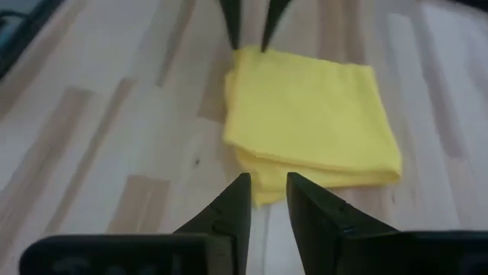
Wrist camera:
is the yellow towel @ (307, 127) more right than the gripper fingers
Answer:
Yes
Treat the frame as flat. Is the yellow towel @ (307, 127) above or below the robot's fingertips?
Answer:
Above
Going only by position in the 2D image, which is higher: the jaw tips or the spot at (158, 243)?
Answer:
The jaw tips
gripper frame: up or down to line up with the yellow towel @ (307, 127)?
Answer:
Down
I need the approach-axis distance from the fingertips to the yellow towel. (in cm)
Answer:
16 cm
